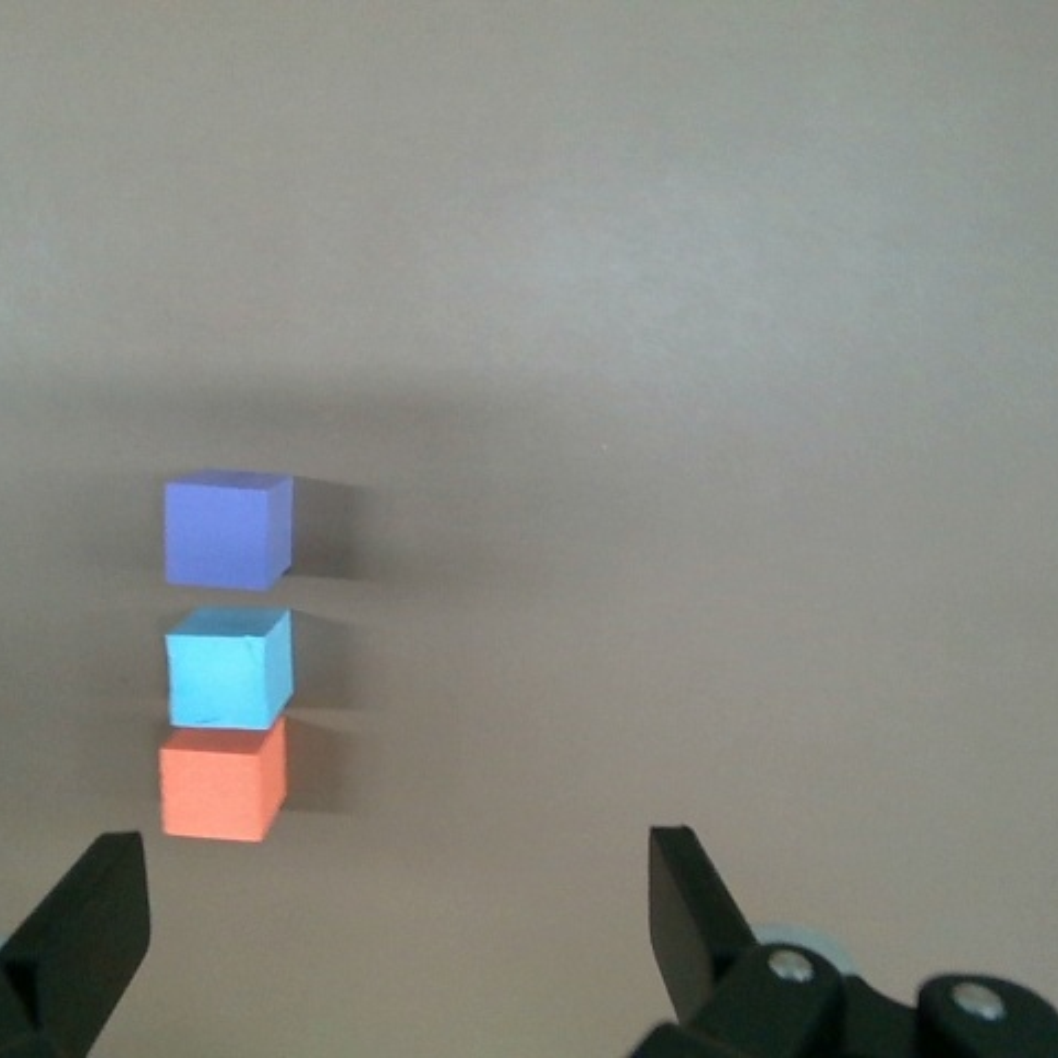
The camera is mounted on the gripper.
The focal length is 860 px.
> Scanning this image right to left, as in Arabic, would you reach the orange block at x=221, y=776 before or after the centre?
After.
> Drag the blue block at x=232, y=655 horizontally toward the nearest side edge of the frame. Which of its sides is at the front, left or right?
Left.
